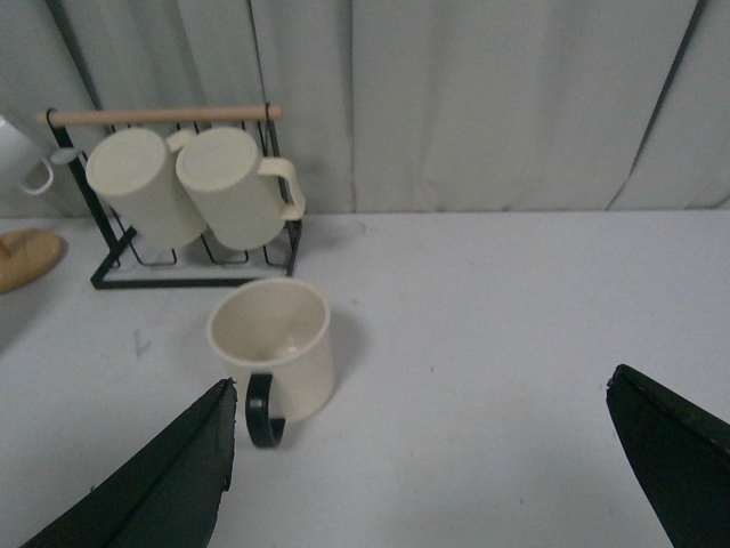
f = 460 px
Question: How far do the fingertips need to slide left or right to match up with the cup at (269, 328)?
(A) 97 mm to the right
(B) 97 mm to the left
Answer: B

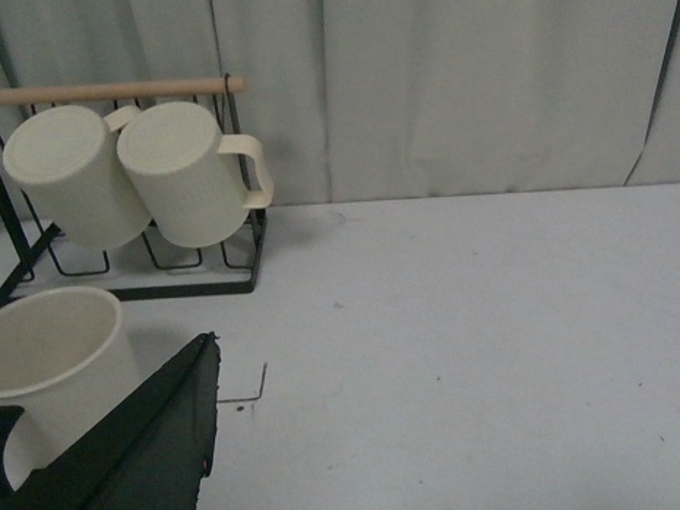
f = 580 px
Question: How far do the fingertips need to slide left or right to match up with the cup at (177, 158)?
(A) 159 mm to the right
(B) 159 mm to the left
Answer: B

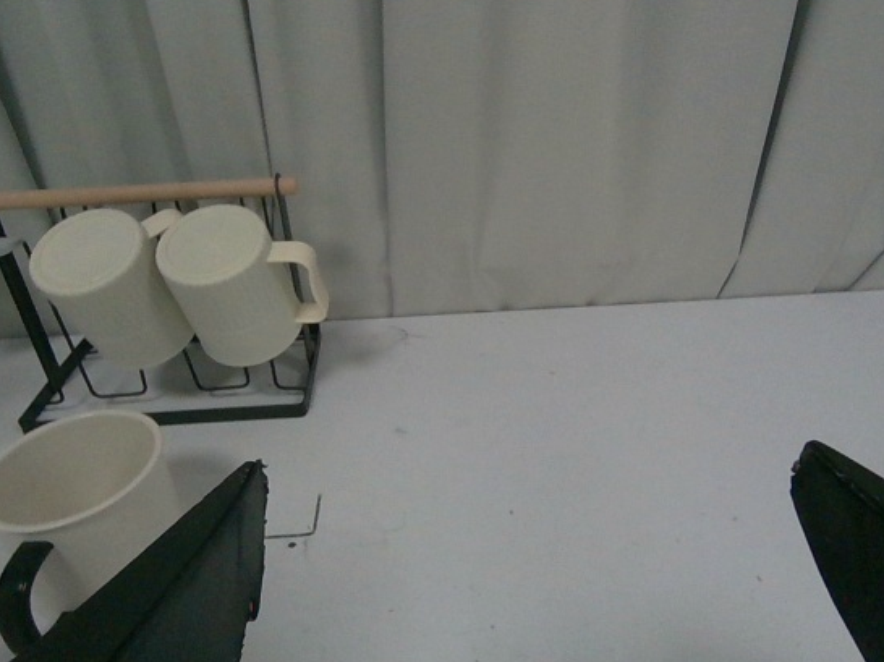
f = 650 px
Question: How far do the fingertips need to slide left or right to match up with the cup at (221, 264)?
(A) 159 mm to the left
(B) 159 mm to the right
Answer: A

